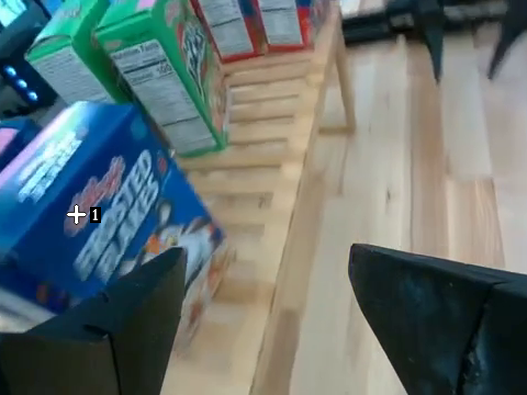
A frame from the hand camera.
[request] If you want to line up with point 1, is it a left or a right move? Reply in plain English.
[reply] Left, judging by the image.
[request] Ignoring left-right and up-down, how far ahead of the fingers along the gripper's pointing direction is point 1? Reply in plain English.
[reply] Something like 3cm.
